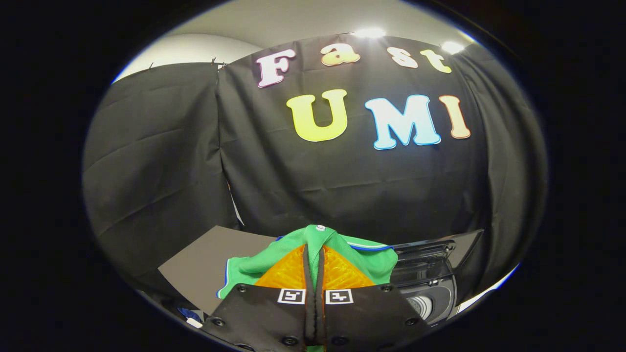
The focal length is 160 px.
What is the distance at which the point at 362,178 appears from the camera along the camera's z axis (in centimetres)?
78.8

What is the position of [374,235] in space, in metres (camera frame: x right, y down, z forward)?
(0.341, 0.385, 0.847)

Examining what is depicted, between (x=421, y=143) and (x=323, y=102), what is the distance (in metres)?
0.57

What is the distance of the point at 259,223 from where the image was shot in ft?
3.00

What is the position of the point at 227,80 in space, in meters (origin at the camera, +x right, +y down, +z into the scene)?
(-0.590, -0.742, 0.689)

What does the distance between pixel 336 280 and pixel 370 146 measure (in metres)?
0.76

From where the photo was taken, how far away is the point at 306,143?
0.81 metres

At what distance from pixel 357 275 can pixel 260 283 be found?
0.06 meters

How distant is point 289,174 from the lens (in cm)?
85.3

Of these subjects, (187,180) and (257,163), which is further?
(257,163)

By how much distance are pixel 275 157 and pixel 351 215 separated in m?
0.56

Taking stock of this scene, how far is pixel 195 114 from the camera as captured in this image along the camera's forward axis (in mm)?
607

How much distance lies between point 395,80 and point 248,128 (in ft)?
2.86

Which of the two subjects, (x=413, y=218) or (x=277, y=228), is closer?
(x=413, y=218)

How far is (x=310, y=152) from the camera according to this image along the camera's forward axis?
0.82m

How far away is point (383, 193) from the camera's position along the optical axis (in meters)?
0.77

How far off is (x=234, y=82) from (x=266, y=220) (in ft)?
3.41

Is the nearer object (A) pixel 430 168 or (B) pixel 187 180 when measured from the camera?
(B) pixel 187 180

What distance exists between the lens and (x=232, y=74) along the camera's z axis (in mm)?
684

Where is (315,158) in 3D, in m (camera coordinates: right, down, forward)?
(-0.012, -0.127, 0.819)

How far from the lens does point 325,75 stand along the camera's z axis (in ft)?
2.27
